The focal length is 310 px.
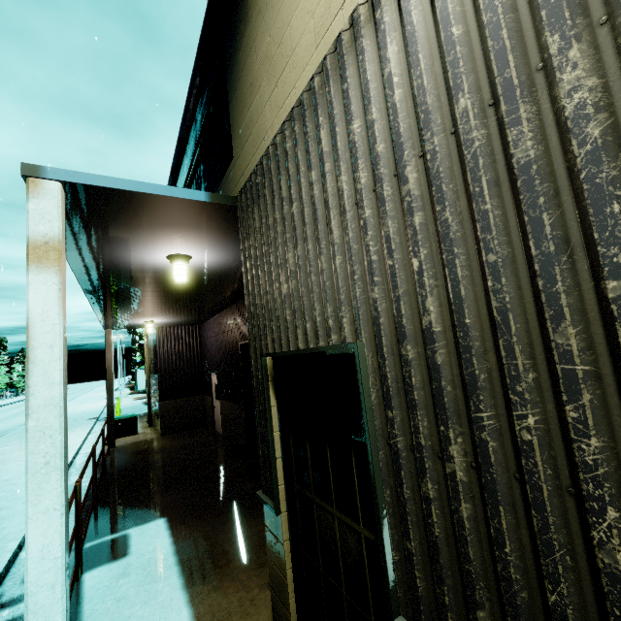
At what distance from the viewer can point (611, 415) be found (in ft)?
3.04

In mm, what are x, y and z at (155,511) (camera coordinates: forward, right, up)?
(6625, -3302, -4296)

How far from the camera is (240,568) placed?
4.54 metres

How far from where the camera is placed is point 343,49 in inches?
76.9

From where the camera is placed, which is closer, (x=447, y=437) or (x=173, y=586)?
(x=447, y=437)

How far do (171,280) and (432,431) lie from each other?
664 cm

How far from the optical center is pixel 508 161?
3.76ft

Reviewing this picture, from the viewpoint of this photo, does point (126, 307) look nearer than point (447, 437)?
No

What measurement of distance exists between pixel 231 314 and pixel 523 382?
10.4m

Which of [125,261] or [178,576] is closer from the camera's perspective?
[178,576]

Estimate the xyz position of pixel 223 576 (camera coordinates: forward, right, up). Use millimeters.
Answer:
(4398, -1230, -3773)

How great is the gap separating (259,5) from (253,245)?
2325 mm

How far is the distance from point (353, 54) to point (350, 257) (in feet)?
3.98

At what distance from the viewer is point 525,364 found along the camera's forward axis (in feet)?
3.68

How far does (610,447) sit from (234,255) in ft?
17.9

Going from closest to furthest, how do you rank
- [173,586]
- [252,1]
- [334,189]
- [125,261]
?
[334,189], [252,1], [173,586], [125,261]

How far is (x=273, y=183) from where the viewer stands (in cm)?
291

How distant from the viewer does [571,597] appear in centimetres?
102

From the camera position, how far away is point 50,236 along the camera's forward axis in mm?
2875

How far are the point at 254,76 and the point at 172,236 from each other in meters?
2.36

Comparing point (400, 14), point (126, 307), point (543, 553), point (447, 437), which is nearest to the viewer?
point (543, 553)

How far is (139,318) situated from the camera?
1144 cm

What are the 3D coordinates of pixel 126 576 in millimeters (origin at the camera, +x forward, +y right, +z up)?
(4633, -2743, -3974)
